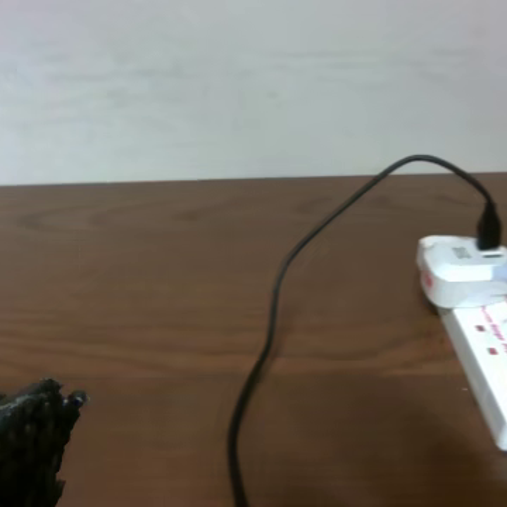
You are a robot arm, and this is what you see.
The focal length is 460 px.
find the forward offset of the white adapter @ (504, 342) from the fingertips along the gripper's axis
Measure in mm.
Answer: About 177 millimeters, forward only.
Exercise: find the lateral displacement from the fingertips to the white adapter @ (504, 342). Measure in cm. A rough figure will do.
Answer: Should be 14 centimeters to the right.
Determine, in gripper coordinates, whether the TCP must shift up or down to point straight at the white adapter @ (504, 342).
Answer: Shift down.
